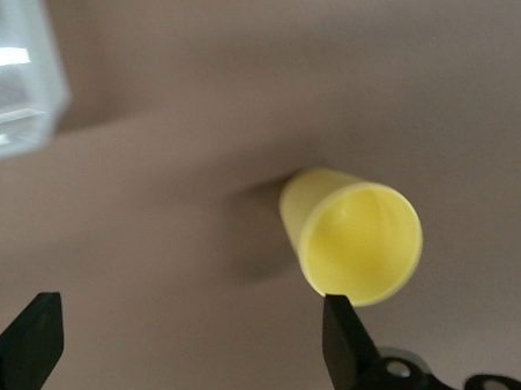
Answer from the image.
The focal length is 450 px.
Input: How far are the pincers' tips from the yellow cup? In cm, please.
Output: 18.5 cm
